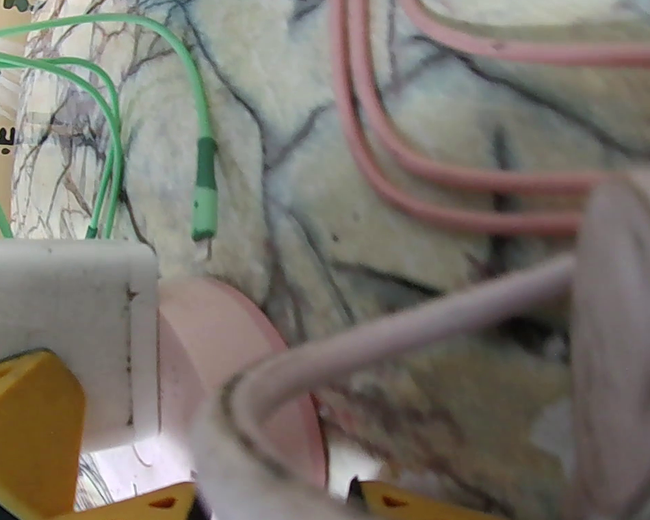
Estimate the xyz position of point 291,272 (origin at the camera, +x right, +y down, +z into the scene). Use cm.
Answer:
(-0.8, 0.3, 11.5)

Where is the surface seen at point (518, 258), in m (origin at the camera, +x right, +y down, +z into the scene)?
(0.034, 0.000, 0.075)

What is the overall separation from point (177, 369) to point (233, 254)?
0.041 m

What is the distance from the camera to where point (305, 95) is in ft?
0.354

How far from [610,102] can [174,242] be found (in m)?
0.140

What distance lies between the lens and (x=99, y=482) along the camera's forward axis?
268 mm

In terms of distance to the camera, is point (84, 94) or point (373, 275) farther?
point (84, 94)

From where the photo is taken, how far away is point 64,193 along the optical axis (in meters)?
0.262

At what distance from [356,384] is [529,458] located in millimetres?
44

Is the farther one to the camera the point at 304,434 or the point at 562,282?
the point at 304,434

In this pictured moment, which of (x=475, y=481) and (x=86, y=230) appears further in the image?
(x=86, y=230)

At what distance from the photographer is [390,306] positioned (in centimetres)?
9.5

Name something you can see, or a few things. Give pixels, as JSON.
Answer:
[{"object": "pale cord", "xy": [379, 331]}]

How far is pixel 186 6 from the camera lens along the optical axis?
14.6 centimetres

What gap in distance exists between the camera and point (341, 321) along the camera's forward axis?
10.5cm

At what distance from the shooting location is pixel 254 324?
0.383 feet

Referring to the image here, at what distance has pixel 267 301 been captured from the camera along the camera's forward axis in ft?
0.404

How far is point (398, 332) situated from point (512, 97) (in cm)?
5.0
